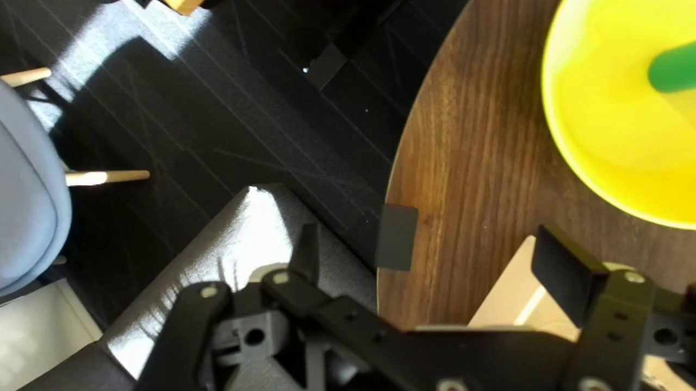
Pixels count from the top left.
Q: the camera and the spot at (275, 67) less than 300 cm apart?
A: Yes.
Q: How far away does the spot at (522, 260) sit from the point where this was shot? Answer in a sentence.
A: The spot at (522, 260) is at a depth of 28.3 cm.
Q: Camera distance of the spot at (360, 296)? Answer in a sentence.
A: The spot at (360, 296) appears at a camera distance of 108.4 cm.
Q: How far into the scene is the spot at (315, 318), counting from the camera? Answer in a sentence.
A: The estimated depth of the spot at (315, 318) from the camera is 9.1 cm.
Q: Along the viewing direction, how far away is the spot at (660, 315)? Answer in a sentence.
A: In this image, the depth of the spot at (660, 315) is roughly 11.0 cm.
Q: Give me the range from the camera to the spot at (37, 79). Answer in a sentence.
A: Measured from the camera, the spot at (37, 79) is 149.2 cm away.
